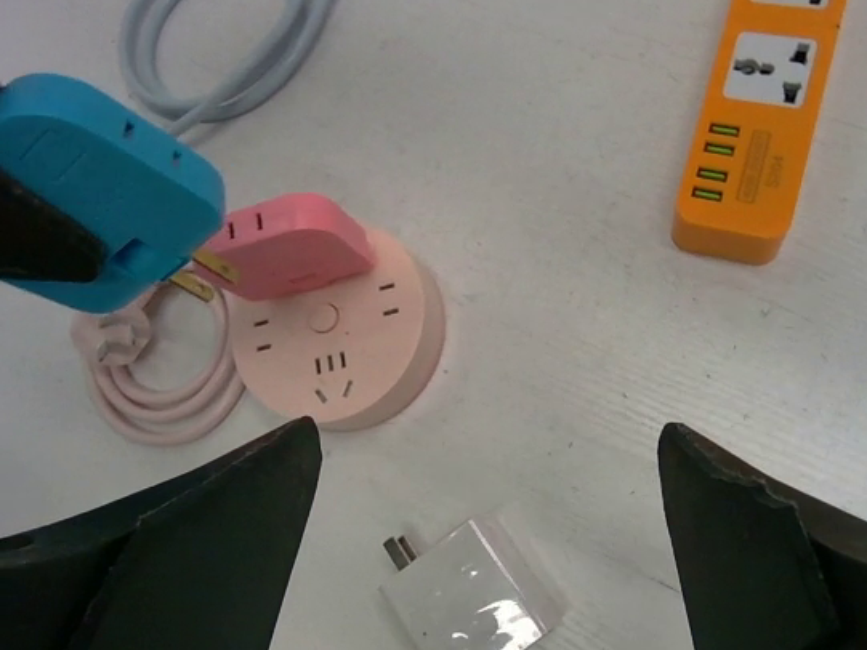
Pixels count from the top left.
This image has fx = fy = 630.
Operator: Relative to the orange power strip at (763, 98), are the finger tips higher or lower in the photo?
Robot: Lower.
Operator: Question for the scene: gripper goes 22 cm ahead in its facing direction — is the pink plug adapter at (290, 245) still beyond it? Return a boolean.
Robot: False
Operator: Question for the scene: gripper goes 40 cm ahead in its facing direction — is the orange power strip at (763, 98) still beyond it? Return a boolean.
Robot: False
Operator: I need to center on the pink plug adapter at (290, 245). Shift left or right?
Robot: Left.
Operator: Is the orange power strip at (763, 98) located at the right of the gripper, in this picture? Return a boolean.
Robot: True
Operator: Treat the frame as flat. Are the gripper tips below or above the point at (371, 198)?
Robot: Below.
